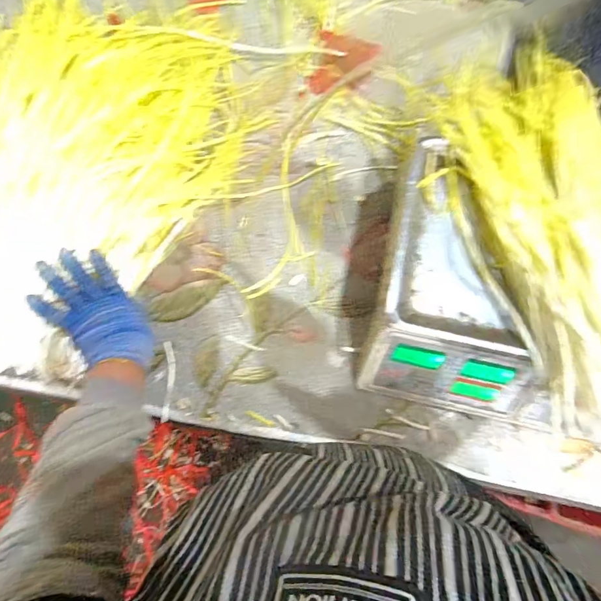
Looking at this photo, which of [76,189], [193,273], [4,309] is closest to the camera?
[4,309]

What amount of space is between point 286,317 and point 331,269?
9.6 cm

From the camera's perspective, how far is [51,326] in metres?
0.450

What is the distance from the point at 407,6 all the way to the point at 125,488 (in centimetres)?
75.7

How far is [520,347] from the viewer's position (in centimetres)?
47.3

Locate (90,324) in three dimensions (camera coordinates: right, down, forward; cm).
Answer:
(-26.6, 3.1, 47.0)

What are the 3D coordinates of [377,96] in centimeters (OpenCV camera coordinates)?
(10.7, -29.7, 65.2)

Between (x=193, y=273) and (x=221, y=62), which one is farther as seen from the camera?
(x=221, y=62)

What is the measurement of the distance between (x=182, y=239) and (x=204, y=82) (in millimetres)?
221

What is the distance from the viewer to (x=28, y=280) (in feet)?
1.421

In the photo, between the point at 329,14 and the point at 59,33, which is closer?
the point at 59,33

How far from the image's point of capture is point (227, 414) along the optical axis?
506mm

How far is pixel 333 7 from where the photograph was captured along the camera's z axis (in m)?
0.658

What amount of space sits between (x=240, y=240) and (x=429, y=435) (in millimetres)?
373

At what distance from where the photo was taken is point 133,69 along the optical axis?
54.5cm

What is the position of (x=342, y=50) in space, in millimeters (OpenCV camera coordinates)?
(55, -367, 657)

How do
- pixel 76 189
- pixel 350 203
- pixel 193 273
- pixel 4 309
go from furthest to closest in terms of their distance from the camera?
pixel 350 203, pixel 193 273, pixel 76 189, pixel 4 309

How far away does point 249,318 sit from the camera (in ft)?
1.808

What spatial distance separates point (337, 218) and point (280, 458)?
390mm

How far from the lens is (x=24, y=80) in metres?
0.523

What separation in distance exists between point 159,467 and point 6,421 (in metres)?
0.573

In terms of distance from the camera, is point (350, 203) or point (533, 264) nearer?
point (533, 264)

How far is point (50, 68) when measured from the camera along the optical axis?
0.538m
